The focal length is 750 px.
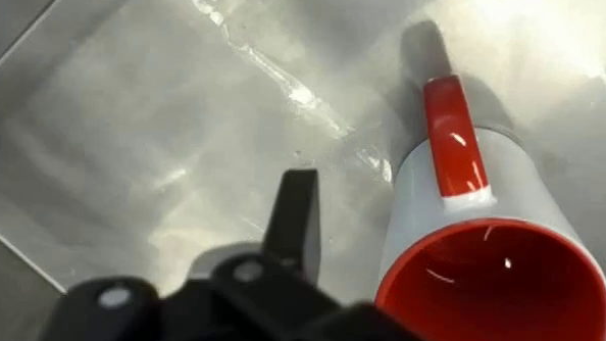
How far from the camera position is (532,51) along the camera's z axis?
1.095 feet

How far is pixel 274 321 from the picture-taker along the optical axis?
4.15 inches

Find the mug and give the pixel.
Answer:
[487,278]

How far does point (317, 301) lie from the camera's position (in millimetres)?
108

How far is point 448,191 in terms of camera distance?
10.78 inches

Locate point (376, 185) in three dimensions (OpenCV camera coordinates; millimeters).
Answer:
(37, 7, 374)

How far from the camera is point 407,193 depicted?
32.4 centimetres

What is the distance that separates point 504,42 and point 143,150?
0.185m

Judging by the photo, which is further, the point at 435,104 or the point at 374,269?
the point at 374,269

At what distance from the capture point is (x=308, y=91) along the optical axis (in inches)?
14.12

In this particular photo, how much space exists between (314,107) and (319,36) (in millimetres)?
36

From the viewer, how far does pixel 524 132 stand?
351 mm

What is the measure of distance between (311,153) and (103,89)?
105 millimetres

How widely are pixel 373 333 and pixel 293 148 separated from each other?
280mm

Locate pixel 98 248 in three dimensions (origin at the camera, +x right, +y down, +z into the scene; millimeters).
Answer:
(-105, 40, 410)

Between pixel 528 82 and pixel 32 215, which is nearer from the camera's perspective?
pixel 528 82

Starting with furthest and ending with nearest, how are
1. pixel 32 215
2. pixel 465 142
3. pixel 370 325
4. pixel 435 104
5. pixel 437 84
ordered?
pixel 32 215
pixel 437 84
pixel 435 104
pixel 465 142
pixel 370 325

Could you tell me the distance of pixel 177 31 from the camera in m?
0.355
